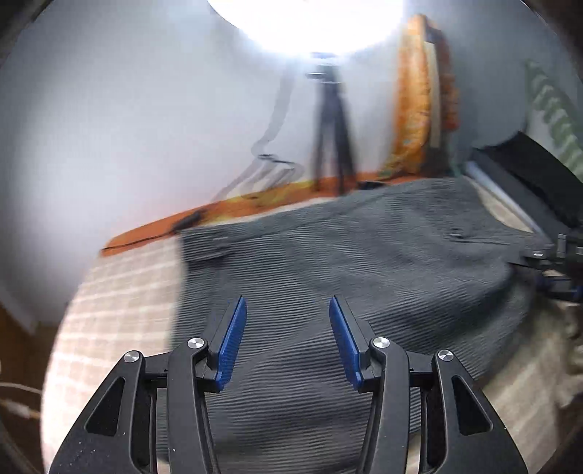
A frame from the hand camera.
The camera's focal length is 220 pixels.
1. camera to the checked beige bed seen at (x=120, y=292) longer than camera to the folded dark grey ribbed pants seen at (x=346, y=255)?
Yes.
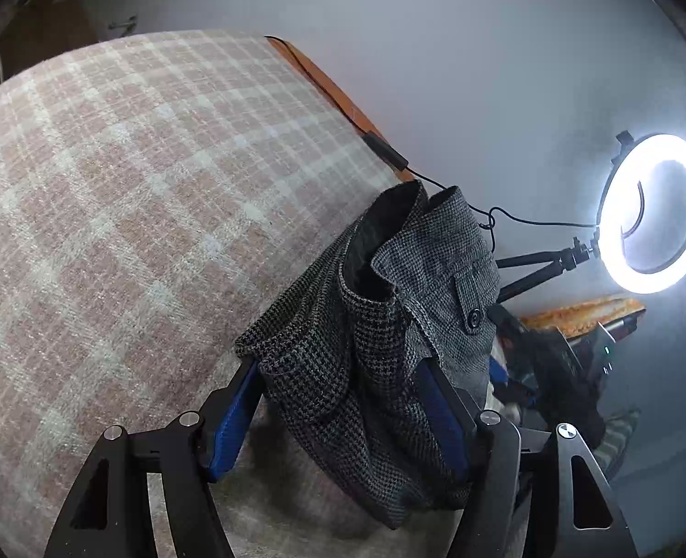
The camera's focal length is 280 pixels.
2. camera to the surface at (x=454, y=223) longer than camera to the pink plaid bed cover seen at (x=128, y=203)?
Yes.
